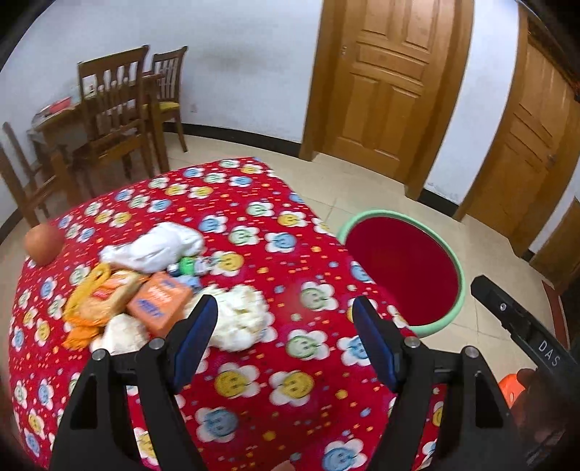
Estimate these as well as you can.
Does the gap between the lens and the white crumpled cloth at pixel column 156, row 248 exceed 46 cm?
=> No.
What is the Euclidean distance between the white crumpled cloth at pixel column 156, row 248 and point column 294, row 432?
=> Around 22.2 cm.
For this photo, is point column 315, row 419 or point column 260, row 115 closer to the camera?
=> Point column 315, row 419.
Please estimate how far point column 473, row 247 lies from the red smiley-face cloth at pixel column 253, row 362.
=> Around 171.3 cm.
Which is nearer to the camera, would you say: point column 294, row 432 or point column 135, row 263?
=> Point column 294, row 432.
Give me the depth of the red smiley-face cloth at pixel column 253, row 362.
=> Around 17.6 cm.
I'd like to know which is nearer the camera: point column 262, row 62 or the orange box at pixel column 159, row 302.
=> The orange box at pixel column 159, row 302.
